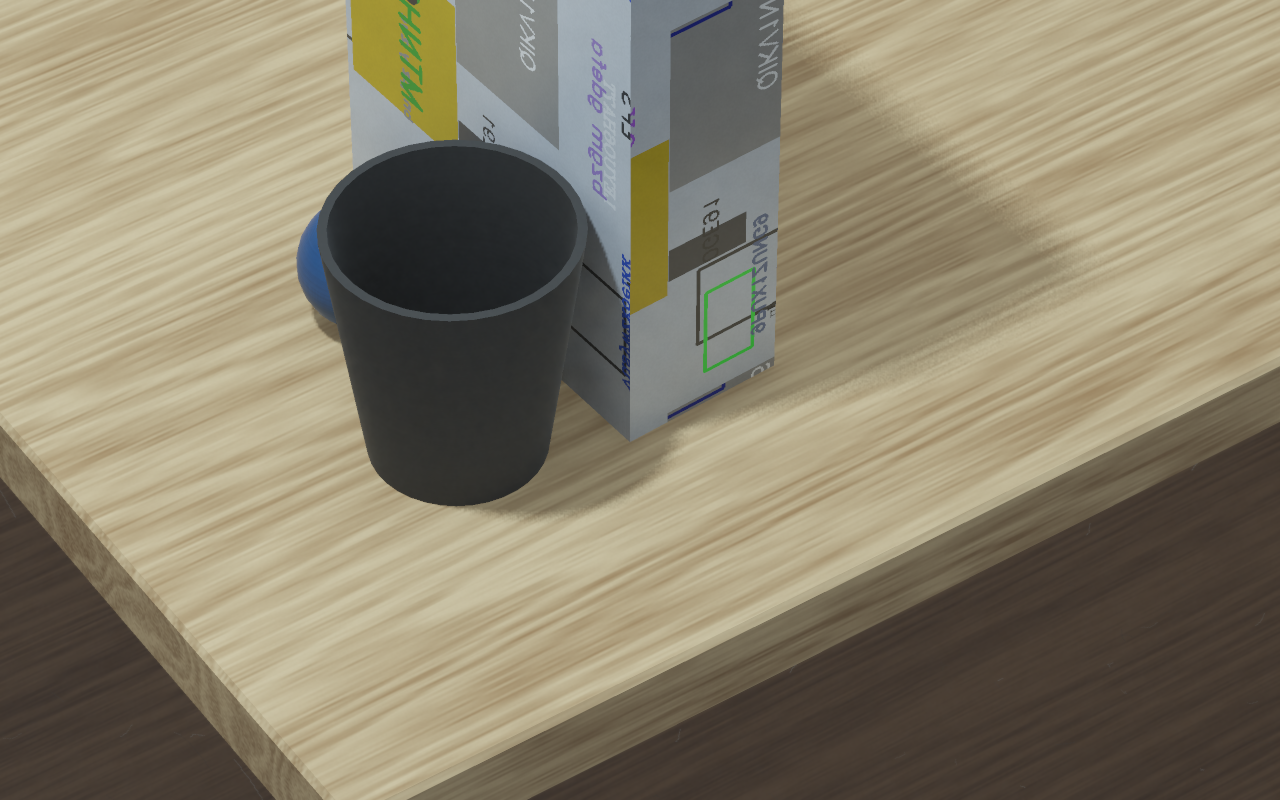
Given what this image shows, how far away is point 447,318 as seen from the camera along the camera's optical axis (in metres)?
1.636

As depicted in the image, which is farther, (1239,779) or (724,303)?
(1239,779)

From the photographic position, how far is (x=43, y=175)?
1.816 meters

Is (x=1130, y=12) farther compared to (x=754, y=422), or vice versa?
(x=1130, y=12)

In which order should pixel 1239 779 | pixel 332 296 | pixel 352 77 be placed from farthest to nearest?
pixel 1239 779 → pixel 352 77 → pixel 332 296

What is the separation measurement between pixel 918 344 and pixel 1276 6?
8.28 inches

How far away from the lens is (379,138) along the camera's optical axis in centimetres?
177.7

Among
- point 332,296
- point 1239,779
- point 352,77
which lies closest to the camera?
point 332,296

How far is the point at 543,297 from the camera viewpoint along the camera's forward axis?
5.393ft

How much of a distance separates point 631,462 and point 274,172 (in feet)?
0.586

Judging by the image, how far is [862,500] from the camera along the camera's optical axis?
170.8 cm

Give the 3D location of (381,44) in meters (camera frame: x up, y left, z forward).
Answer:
(0.112, 0.081, 1.747)

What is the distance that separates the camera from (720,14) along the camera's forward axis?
1.632m

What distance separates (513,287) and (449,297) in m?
0.022

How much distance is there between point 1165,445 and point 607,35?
0.244 meters

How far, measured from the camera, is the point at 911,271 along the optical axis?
1.783 meters

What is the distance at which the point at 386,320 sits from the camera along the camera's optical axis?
1642mm

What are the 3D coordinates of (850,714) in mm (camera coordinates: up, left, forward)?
(-160, -107, 2818)

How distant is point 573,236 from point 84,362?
0.178 metres

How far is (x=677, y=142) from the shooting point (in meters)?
1.654

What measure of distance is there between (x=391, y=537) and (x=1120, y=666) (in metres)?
1.195

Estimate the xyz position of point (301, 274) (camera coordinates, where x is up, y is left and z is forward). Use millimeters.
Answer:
(39, 106, 1746)

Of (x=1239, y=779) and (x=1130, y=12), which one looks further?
(x=1239, y=779)
